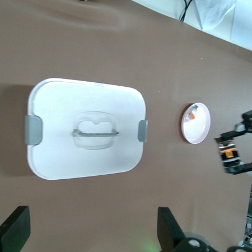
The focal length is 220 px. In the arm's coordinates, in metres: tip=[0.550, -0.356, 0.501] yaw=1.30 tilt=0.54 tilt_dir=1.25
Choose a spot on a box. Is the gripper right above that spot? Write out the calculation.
Box: pixel (85, 128)
Spot straight below the gripper: (9, 143)
Offset right in the image ≈ 0.159 m
Offset up in the image ≈ 0.039 m
Image right, in the arm's axes = (cos(yaw), sin(yaw)) = (cos(1.30), sin(1.30)) = (0.267, 0.964)
Image up, in the arm's axes = (-sin(yaw), cos(yaw)) = (-0.964, 0.267)
Move = offset right × image right + offset up × image up = 0.159 × (0.267, 0.964) + 0.039 × (-0.964, 0.267) = (0.005, 0.164) m
Goal = tip + move = (0.550, -0.356) + (0.005, 0.164) = (0.555, -0.192) m
Distance to move = √(0.005² + 0.164²) = 0.164 m
Lined up (within 0.02 m)? 0.164 ≥ 0.02, so no
